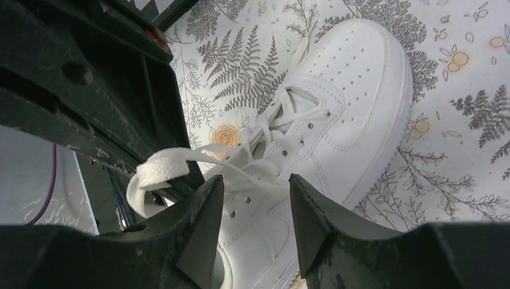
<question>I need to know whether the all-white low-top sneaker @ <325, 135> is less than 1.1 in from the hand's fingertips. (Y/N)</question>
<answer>N</answer>
